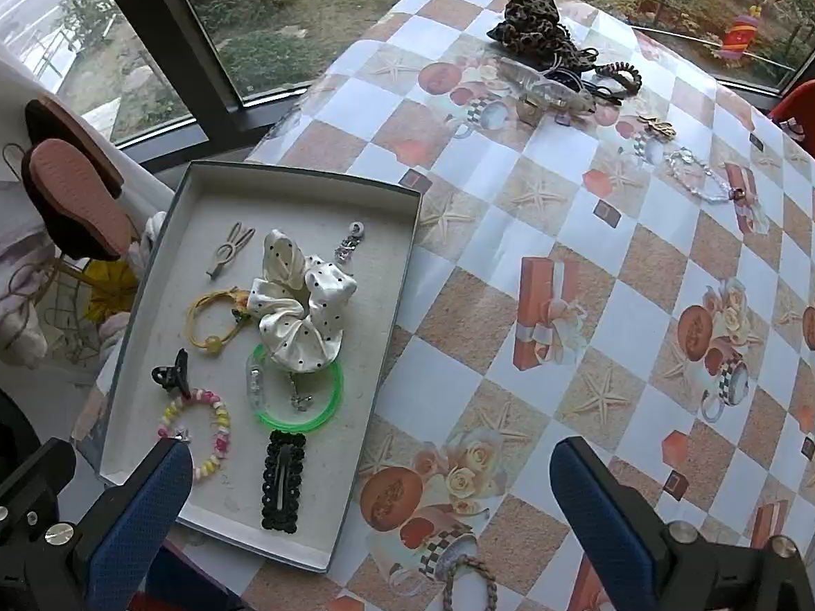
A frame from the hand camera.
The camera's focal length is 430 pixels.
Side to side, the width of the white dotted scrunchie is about 7.2 cm.
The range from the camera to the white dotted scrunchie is 30.2 cm.
